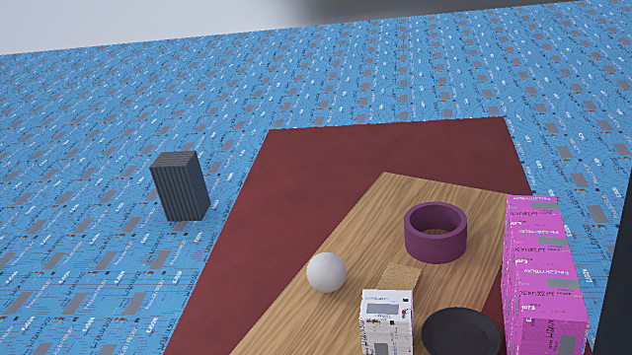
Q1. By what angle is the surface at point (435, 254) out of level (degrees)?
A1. 90

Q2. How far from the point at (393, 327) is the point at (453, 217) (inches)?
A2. 10

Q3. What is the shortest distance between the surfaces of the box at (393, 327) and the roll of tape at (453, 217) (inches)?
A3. 5

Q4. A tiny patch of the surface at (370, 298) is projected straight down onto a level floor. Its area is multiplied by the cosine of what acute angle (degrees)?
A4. 0

